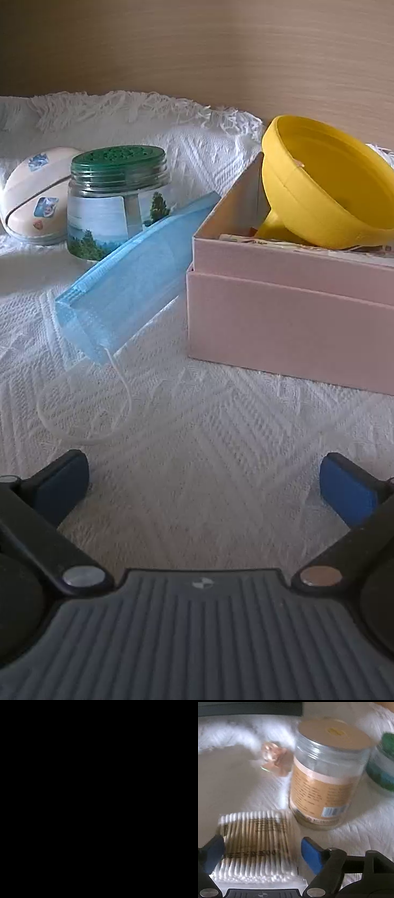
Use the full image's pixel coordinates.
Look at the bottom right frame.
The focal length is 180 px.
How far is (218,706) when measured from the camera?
22.1 cm

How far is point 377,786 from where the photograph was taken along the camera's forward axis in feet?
0.830

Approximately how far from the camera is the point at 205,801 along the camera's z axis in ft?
0.640

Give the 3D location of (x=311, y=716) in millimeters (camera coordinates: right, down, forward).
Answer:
(33, -147, 299)

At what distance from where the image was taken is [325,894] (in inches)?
2.48

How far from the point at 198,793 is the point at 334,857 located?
172mm

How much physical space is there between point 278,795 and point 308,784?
71mm

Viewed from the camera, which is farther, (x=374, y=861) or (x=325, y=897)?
(x=374, y=861)

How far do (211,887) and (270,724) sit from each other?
284 millimetres

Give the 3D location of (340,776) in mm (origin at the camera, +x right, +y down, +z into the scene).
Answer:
(39, -20, 155)

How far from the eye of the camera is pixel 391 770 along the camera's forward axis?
22.6cm

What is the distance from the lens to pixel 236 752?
270 millimetres

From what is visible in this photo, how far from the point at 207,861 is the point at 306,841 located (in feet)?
0.224

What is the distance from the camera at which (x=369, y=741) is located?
15.6 centimetres

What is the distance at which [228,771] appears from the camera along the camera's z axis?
0.243 meters

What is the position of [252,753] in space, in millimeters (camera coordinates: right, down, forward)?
(-69, -75, 280)

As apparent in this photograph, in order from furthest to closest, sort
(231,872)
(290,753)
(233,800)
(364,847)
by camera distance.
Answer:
(290,753) > (233,800) > (364,847) > (231,872)

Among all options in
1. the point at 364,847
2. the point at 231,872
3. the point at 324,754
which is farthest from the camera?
the point at 364,847

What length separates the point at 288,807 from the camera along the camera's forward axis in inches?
8.52

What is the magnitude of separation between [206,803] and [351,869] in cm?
17.4

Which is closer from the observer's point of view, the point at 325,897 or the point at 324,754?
the point at 325,897
